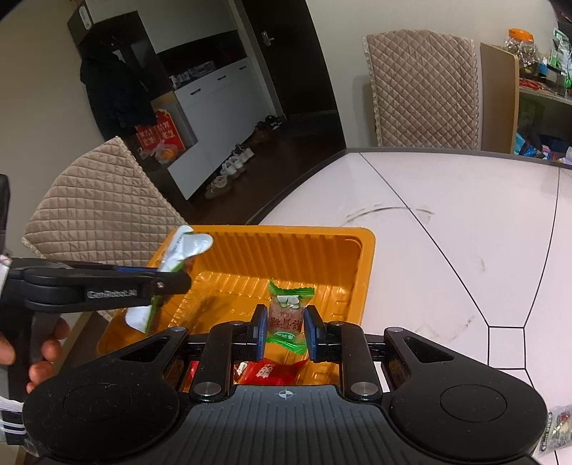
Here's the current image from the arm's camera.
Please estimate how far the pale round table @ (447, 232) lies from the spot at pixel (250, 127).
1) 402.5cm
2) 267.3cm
2
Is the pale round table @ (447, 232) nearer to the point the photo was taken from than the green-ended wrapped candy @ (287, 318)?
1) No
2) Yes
1
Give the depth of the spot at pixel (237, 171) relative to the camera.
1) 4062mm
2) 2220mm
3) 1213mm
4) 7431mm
2
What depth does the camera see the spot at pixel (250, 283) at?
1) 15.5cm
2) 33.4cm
2
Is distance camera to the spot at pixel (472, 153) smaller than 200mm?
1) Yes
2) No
2
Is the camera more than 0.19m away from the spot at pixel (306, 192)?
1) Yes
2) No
1
